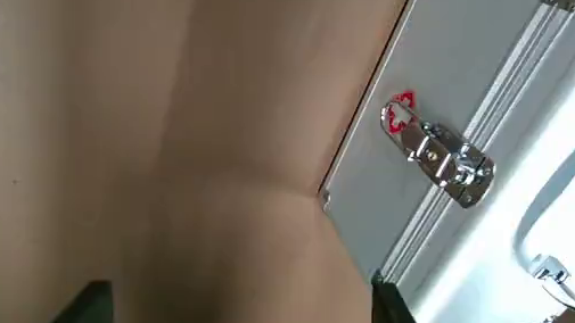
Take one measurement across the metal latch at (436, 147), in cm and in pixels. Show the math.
True span ~ 3.0 cm
Opposite edges: (420, 167), (452, 129)
Span in pixels = sqrt((452 - 420)**2 + (167 - 129)**2) = 50 px
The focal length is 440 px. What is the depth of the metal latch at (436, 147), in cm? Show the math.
Depth = focal length * true span / span in pixels = 440 * 3.0 / 50 = 26.4 cm
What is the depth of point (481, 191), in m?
0.248
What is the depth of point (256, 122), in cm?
34.8
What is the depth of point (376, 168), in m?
0.334
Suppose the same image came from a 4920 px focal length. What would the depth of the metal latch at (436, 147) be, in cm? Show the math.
Depth = focal length * true span / span in pixels = 4920 * 3.0 / 50 = 295.2 cm
